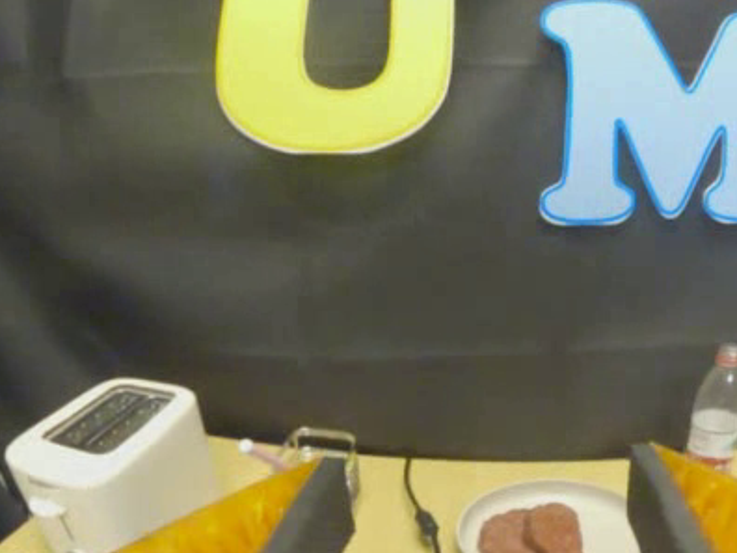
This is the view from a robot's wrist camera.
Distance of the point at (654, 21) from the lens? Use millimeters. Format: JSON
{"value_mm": 590}
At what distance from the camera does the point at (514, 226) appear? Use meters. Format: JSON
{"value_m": 0.665}
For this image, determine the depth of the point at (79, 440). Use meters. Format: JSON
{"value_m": 0.518}
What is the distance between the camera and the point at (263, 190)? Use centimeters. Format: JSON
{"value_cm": 71.0}
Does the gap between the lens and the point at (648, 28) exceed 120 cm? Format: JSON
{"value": false}
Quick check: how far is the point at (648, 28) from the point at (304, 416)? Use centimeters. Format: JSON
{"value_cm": 72.3}
